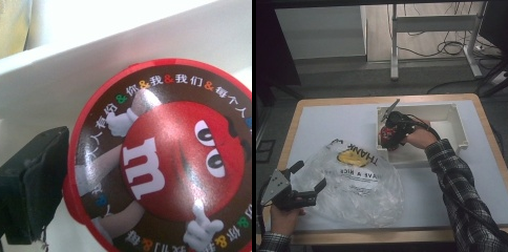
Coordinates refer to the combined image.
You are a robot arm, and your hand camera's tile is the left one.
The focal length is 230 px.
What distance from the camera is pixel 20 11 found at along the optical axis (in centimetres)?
12.1

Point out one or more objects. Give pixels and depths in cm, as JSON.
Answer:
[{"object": "tin", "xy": [175, 158], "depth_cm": 6.3}]

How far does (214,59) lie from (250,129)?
2.34 inches

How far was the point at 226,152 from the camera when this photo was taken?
63 mm

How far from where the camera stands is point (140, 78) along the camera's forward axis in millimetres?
71

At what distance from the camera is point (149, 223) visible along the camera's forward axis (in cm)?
6.1

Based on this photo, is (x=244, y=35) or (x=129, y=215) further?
(x=244, y=35)

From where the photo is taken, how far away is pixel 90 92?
0.097m

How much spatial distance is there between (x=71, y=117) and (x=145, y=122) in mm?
55

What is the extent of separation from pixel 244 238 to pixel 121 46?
0.223ft

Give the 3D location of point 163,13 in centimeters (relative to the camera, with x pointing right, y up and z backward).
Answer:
(1.2, 3.5, -7.1)

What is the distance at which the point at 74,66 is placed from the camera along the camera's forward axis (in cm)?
7.6

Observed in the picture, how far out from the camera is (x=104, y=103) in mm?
69

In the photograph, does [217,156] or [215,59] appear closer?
[217,156]

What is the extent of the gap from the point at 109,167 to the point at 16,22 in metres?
0.099

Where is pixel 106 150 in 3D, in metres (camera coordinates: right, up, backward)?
(-0.005, -0.007, -0.066)

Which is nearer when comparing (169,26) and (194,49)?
(169,26)

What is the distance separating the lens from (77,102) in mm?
100
